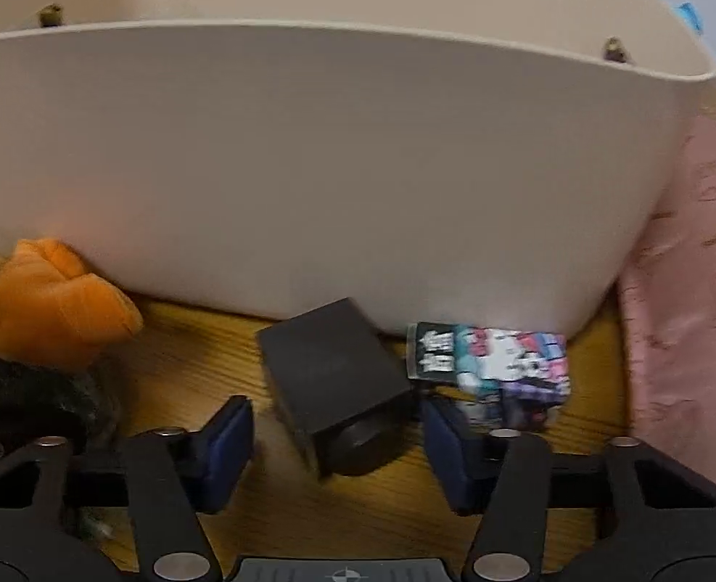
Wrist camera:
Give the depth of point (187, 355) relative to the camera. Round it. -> Estimated at 19 centimeters.
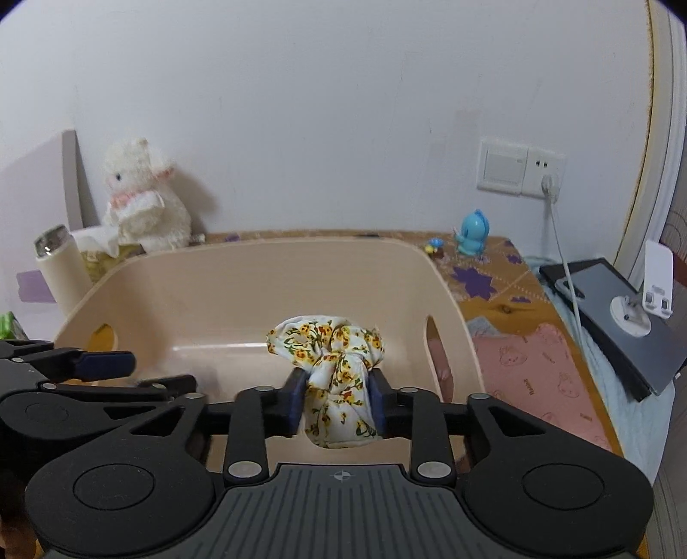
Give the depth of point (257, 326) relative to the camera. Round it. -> Estimated at 33 centimeters.
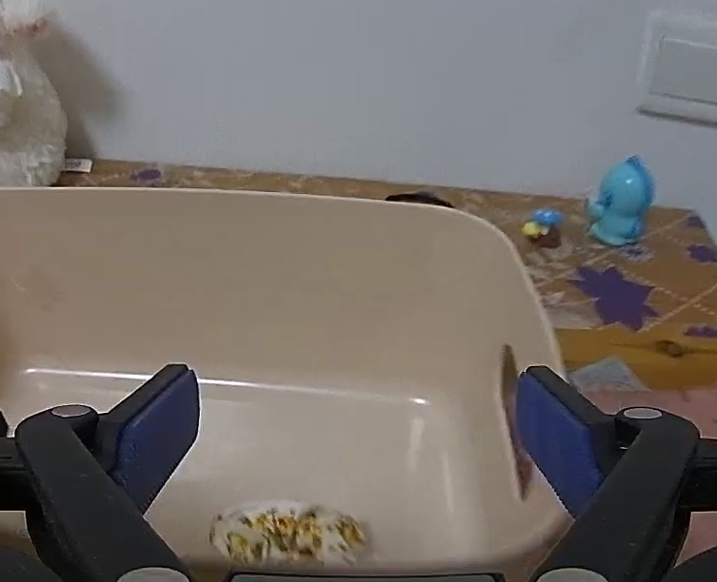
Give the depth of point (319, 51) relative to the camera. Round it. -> Estimated at 58 centimeters.
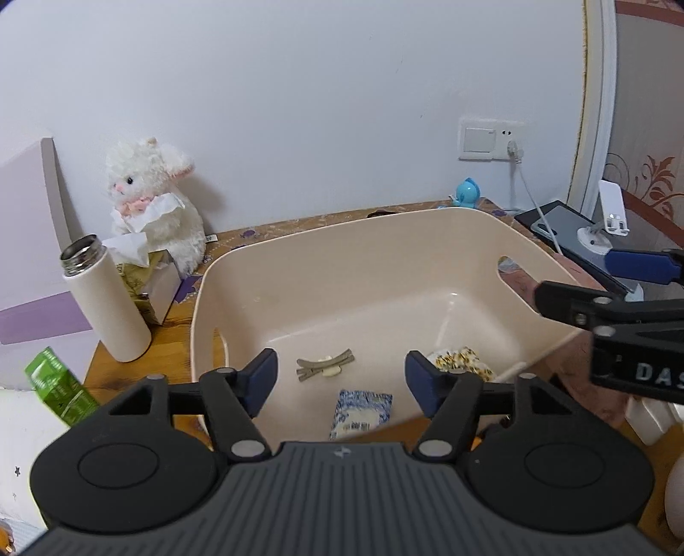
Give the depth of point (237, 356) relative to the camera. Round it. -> Estimated at 29 centimeters.
